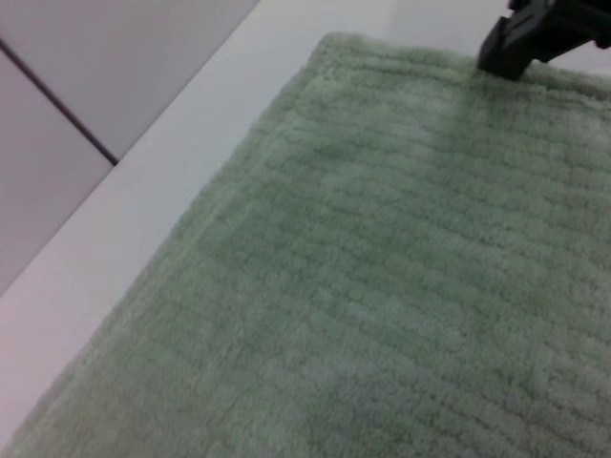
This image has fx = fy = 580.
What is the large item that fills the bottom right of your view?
A green ribbed towel.

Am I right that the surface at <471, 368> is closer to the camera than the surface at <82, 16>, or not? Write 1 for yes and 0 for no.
1

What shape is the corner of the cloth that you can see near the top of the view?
It is a slightly rounded corner, roughly a right angle.

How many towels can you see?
There is one towel in view.

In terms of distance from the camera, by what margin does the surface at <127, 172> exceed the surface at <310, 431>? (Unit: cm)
12 cm

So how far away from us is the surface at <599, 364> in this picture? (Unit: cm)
19 cm

